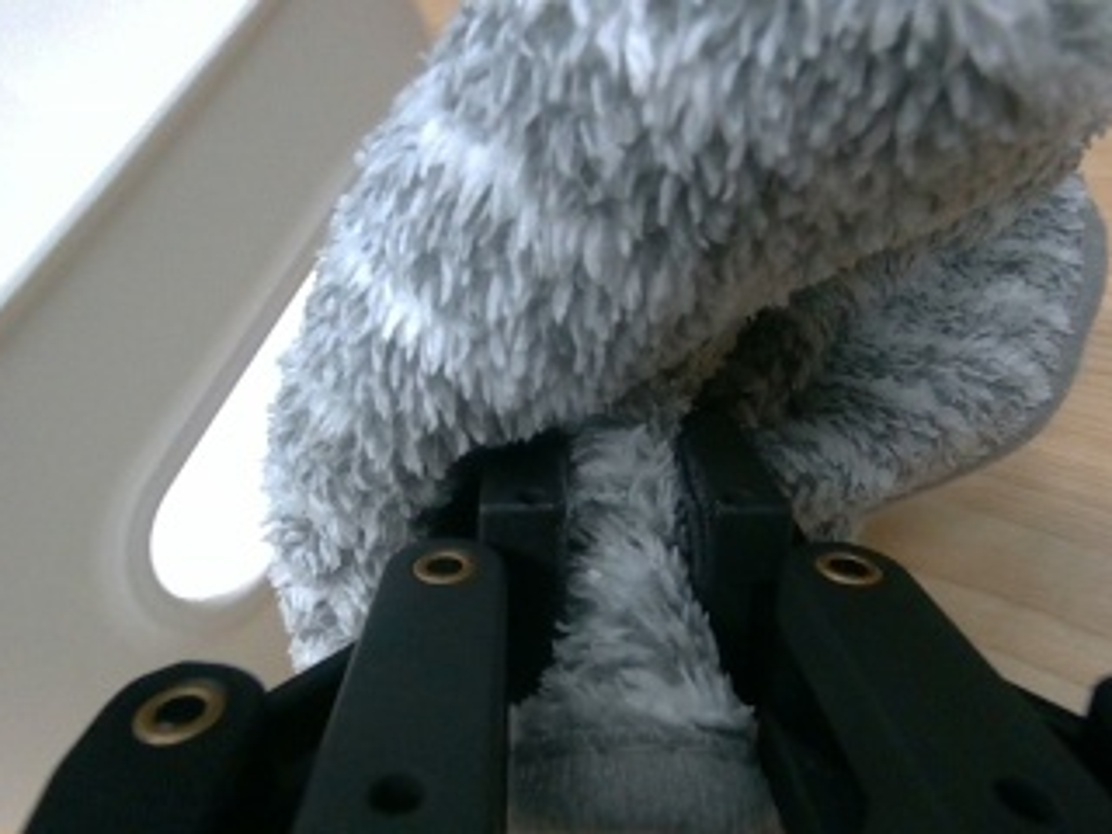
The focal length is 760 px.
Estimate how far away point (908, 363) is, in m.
0.098
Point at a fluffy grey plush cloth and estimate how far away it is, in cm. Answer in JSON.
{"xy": [724, 203], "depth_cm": 6.5}
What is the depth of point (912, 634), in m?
0.062
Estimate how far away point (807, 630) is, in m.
0.065
